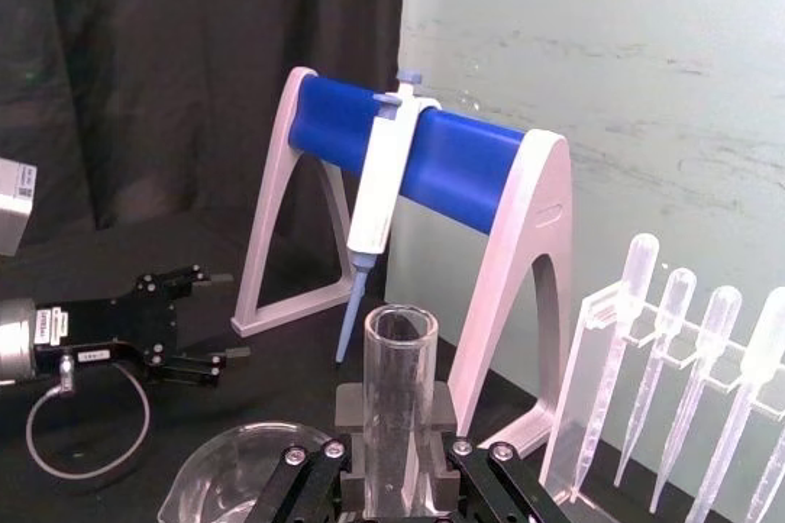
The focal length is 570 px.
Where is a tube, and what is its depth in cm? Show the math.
Pixel: (394, 322)
Opposite edges: (364, 411), (431, 413)
Span in the image = sqrt((431 - 364)**2 + (413 - 411)**2) = 67 px
Physical span ~ 1.7 cm
Distance = focal length * physical span / span in the image = 570 * 1.7 / 67 = 14.5 cm
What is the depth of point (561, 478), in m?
0.404
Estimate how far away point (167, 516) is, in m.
0.278
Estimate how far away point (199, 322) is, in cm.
63.4
